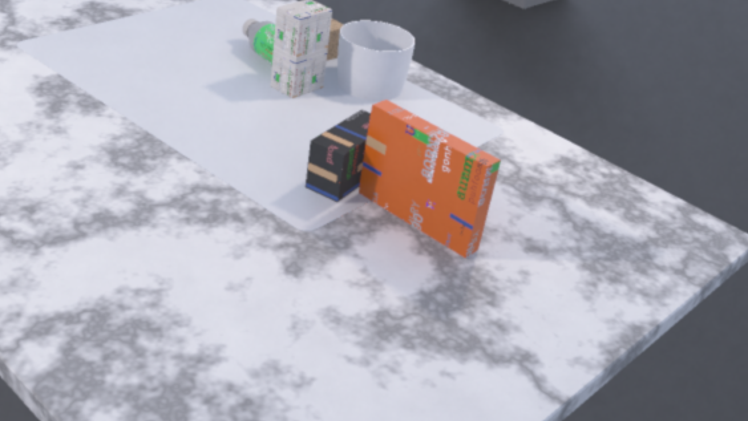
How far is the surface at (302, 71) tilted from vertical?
around 0 deg

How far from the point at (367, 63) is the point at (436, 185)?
around 34.1 centimetres

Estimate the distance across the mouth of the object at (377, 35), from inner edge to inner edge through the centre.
around 10.9 centimetres

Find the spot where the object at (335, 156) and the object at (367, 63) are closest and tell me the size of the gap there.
around 16.2 centimetres

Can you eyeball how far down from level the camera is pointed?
around 33 deg

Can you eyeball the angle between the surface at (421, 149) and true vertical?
around 0 deg

